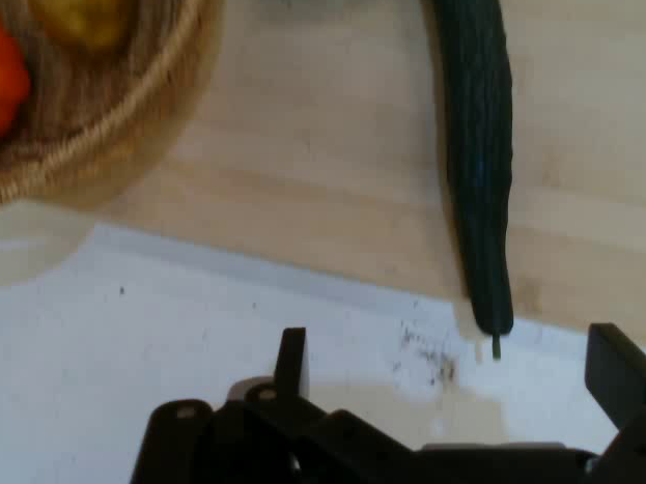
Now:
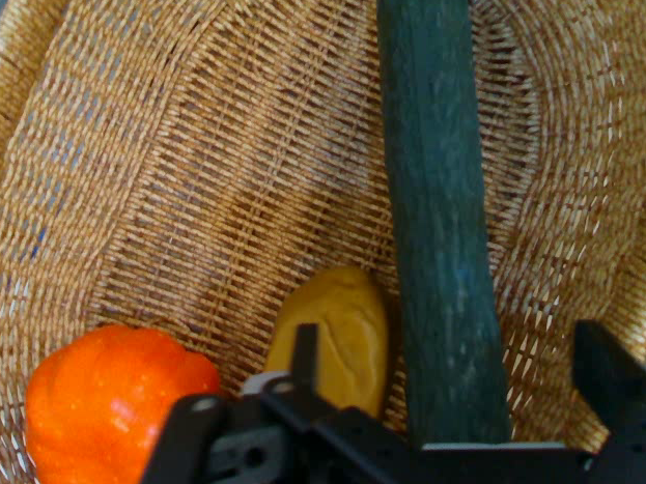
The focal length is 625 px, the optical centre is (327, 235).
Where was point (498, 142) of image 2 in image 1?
out of view
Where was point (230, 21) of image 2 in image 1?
out of view
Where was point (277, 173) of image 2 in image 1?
out of view
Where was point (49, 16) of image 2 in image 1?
out of view
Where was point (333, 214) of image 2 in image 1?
out of view
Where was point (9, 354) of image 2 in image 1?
out of view
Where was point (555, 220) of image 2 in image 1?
out of view
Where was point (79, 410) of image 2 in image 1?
out of view
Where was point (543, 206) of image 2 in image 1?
out of view
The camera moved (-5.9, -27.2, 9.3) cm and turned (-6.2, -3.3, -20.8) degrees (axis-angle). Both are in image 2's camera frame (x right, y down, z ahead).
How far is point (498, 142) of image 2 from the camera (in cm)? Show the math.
Same point in image 1: out of view, so can't triangulate
Depth by eye ≈ 28.7 cm
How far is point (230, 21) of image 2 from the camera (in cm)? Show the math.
Same point in image 1: out of view, so can't triangulate
Depth by eye ≈ 31.0 cm
